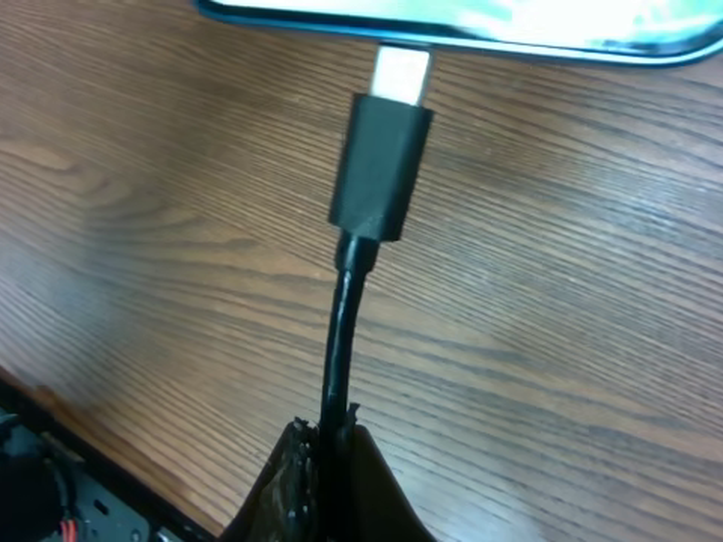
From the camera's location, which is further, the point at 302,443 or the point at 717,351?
the point at 717,351

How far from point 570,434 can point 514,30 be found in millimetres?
243

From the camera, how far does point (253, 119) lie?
0.322m

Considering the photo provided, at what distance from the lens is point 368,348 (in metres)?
0.296

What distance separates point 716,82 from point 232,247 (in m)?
0.280

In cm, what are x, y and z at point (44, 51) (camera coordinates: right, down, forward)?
(-26.5, -18.3, 39.2)

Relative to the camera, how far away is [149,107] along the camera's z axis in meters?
0.353

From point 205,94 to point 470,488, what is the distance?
30.4cm

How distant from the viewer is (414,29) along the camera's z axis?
0.068 m

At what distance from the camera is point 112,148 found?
367 mm

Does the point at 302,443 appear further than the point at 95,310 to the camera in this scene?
No

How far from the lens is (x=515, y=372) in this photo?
0.267m

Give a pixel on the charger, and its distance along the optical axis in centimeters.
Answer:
(380, 158), 7.6 centimeters

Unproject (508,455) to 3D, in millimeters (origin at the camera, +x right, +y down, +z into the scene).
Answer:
(79, 100, 269)

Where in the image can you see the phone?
(466, 23)

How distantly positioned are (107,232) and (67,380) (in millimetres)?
129

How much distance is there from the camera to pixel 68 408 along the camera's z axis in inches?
15.25

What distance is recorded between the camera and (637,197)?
0.806ft

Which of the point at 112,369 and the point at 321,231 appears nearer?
the point at 321,231
